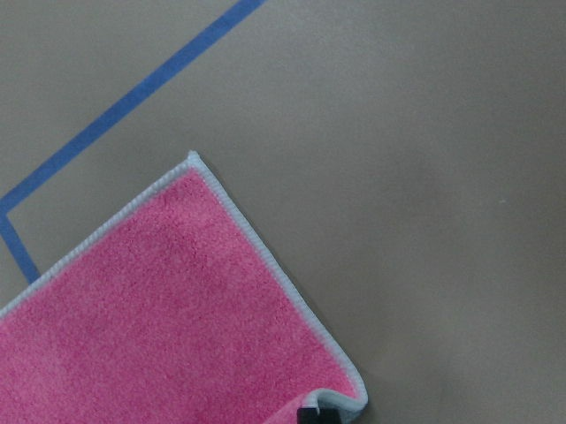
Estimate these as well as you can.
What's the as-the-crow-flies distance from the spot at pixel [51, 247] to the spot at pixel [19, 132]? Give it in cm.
7.6 cm.
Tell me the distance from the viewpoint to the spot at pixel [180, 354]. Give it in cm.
23.1 cm.
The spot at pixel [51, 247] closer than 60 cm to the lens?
Yes.
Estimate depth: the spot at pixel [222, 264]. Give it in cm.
22.8 cm.
